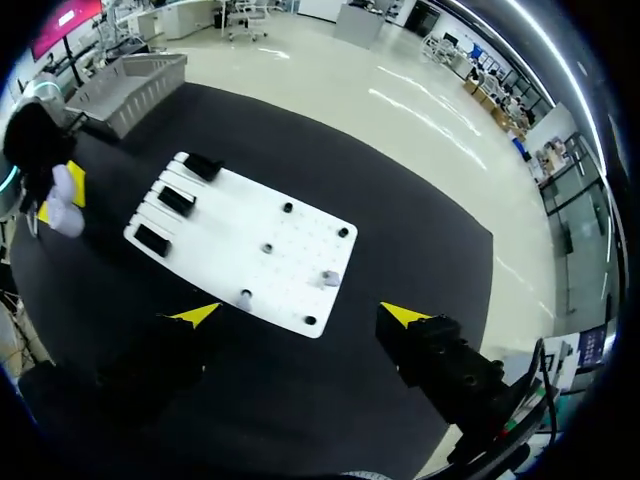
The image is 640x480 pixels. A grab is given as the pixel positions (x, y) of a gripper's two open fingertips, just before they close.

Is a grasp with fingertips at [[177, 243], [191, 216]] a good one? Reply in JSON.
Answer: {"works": false, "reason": "finger_hits_object"}

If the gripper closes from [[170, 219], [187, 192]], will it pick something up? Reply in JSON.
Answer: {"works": true}

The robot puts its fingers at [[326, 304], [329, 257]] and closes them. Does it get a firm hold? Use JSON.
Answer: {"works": true}

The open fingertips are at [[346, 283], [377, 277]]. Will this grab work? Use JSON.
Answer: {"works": false, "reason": "misses"}

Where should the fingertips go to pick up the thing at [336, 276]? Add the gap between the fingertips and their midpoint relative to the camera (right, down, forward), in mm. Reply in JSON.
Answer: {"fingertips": [[321, 265], [333, 295]], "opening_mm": 40, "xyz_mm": [23, 57, 250]}

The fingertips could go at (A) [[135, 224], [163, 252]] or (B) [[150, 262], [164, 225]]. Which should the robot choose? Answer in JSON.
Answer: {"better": "B", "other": "finger_hits_object"}

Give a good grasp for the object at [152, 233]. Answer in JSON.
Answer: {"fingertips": [[149, 258], [165, 230]]}

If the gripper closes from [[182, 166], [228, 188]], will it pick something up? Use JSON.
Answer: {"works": true}

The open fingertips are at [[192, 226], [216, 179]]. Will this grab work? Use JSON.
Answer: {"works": false, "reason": "finger_hits_object"}

